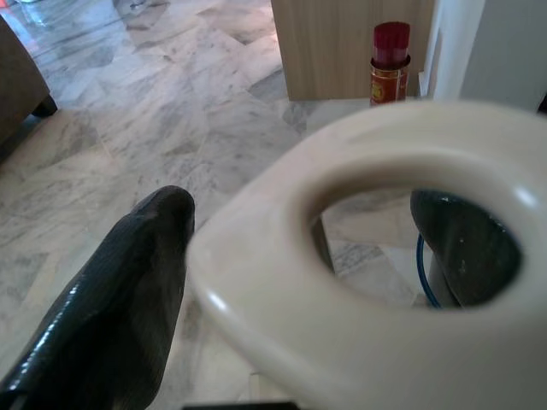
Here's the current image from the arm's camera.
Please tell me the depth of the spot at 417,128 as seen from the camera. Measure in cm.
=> 7.9
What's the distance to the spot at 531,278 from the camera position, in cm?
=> 6.3
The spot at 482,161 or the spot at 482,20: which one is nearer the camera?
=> spot at 482,161
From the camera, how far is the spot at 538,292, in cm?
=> 6.1
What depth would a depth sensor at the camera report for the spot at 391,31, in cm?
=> 88.9
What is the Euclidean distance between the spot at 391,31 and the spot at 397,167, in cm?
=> 95.8
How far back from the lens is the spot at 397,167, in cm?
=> 7.8
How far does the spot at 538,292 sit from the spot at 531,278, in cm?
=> 0.3
